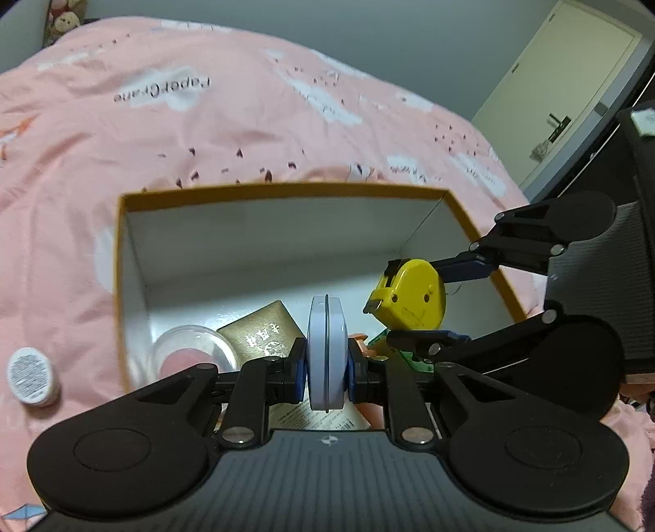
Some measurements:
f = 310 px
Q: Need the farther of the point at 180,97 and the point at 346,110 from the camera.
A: The point at 346,110.
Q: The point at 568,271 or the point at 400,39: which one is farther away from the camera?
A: The point at 400,39.
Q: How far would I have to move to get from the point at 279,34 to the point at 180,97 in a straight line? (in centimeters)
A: Roughly 158.6 centimeters.
